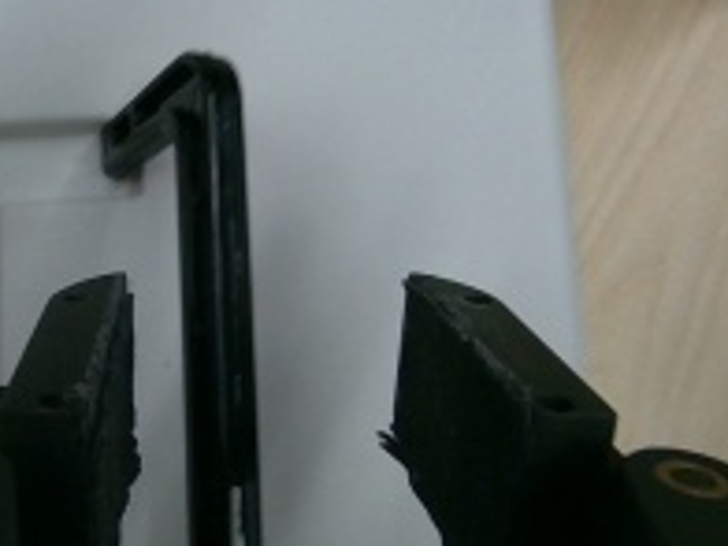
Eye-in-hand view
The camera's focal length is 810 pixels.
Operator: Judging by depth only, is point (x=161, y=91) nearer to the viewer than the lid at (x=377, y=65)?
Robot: Yes
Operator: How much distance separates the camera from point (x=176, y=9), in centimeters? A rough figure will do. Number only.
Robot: 16
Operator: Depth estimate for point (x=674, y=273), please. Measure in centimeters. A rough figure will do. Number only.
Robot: 20
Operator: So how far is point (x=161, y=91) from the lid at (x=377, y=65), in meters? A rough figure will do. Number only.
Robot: 0.05
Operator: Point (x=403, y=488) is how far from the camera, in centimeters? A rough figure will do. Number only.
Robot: 15
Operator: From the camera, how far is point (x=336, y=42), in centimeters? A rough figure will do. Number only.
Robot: 16
